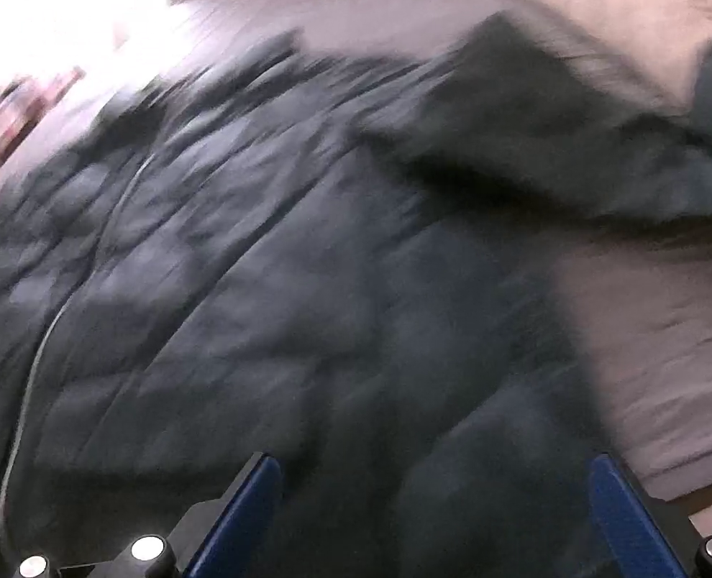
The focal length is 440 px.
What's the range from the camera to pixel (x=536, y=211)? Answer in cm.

approx. 23.7 centimetres

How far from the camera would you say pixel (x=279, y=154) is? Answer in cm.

approx. 30.1 centimetres

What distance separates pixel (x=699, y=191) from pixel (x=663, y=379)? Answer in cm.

approx. 14.9 centimetres

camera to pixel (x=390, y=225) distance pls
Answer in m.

approx. 0.242 metres

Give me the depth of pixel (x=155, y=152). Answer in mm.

approx. 367 millimetres

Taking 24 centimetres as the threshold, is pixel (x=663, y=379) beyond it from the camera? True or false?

false

